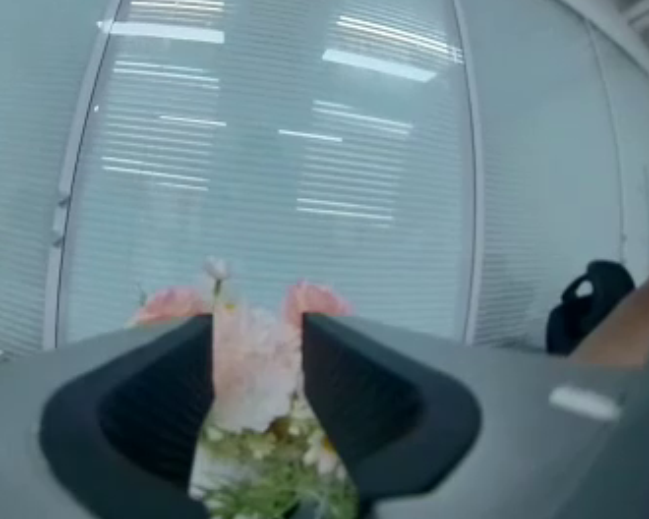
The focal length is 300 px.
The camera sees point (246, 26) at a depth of 0.61 metres.
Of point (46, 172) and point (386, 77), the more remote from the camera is point (386, 77).
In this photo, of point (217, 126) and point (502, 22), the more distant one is point (502, 22).
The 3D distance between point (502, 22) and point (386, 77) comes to 0.70 metres.
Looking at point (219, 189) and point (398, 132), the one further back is point (398, 132).
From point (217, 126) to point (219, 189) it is 0.16 metres.
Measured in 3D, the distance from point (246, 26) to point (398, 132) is 0.52 metres.
